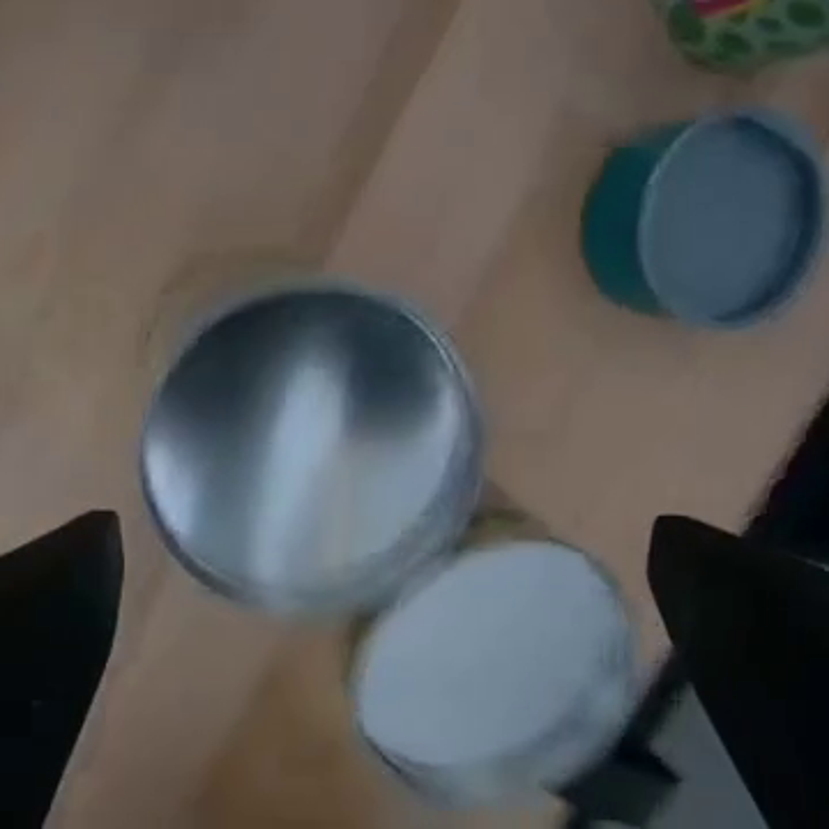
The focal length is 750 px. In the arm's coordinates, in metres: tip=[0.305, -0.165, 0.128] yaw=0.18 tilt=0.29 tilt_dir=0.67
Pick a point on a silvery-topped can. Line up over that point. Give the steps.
Silvery-topped can: pixel (309, 445)
Where the gripper would land: (330, 475)
Error right in the picture ≈ -0.004 m
Error up in the picture ≈ 0.006 m
Picture right, in the arm's axes = (cos(yaw), sin(yaw)) = (cos(0.18), sin(0.18)) = (0.984, 0.179)
Picture up, in the arm's axes = (-sin(yaw), cos(yaw)) = (-0.179, 0.984)
Move = error right · picture right + error up · picture up = -0.004 · (0.984, 0.179) + 0.006 · (-0.179, 0.984) = (-0.005, 0.005) m
Goal = tip + move = (0.305, -0.165) + (-0.005, 0.005) = (0.300, -0.160) m
Distance to move = √((-0.005)² + 0.005²) = 0.007 m
Lined up already (within 0.02 m)? 0.007 < 0.02, so yes
